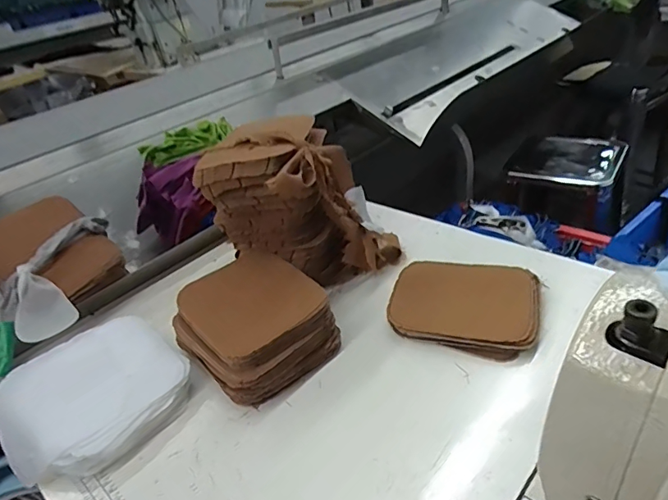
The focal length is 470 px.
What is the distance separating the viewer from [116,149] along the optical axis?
0.94 meters

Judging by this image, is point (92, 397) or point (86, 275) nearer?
point (92, 397)

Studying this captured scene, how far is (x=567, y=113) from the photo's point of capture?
1.92 m

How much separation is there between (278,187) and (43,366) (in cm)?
30.8

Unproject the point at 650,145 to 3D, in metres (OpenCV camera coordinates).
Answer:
(1.278, -0.423, 1.895)

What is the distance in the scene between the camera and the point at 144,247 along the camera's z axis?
31.35 inches

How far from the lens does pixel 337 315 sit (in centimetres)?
52.2

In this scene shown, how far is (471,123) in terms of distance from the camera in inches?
61.85

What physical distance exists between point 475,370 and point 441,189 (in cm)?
125.2

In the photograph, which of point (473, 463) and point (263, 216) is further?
point (263, 216)

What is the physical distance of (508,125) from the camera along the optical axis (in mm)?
1741

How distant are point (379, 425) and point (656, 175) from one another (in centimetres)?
214.1

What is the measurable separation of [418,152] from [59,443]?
4.422ft

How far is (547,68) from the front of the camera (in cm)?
169.5

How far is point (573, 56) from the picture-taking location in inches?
87.69

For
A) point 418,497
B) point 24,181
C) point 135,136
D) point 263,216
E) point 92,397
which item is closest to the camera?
point 418,497

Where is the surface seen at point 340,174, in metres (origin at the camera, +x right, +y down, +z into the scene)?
(0.008, -0.089, 0.550)

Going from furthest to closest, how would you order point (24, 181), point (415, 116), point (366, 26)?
point (366, 26)
point (415, 116)
point (24, 181)

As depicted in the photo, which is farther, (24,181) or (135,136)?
(135,136)

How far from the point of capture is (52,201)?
0.65 m

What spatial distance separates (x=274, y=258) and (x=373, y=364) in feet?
0.53

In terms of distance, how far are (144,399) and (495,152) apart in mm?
1643

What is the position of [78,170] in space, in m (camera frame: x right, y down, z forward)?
(-0.485, -0.150, 0.890)
